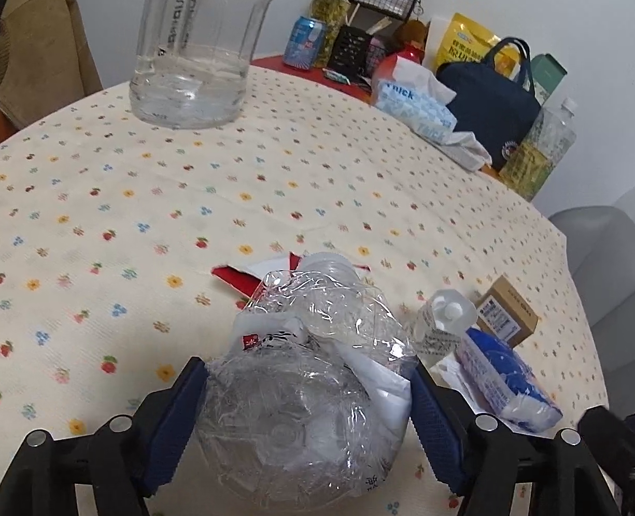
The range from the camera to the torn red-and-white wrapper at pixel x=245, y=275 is 15.3 cm.
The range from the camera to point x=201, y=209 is 19.4 cm.
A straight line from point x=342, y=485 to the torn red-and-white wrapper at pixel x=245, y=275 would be 10.4 cm long.
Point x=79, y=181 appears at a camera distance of 17.2 cm.
